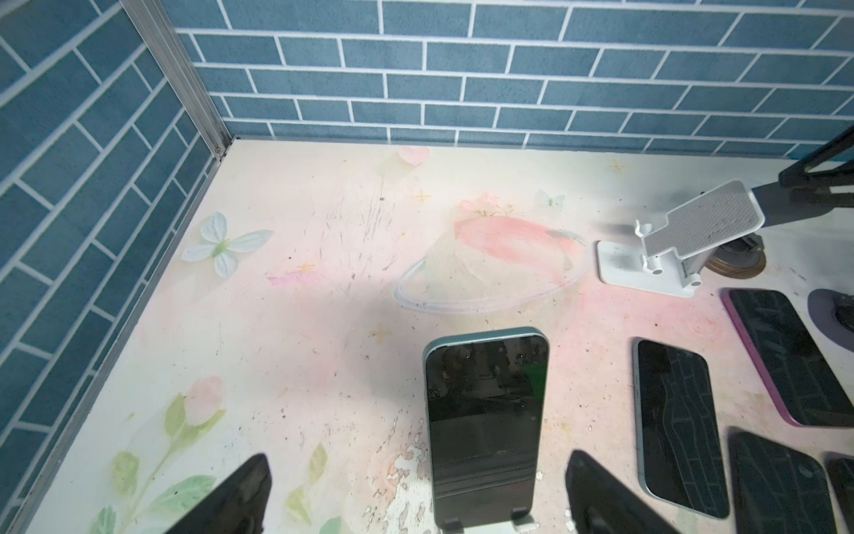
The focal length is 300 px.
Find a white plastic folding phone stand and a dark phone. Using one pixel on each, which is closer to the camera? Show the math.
White plastic folding phone stand: pixel (722, 225), depth ~ 30.4 cm
Dark phone: pixel (766, 481), depth ~ 27.3 cm
Compare the depths: 27.3 < 30.4
Closer to the camera: dark phone
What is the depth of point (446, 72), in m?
0.47
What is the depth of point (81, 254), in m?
0.35
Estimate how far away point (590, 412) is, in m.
0.31
